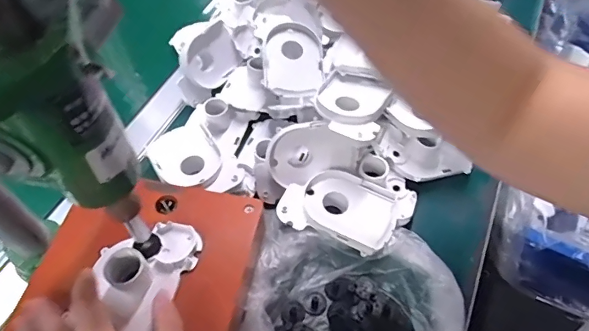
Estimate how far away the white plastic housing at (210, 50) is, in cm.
52.1
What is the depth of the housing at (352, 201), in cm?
41.7
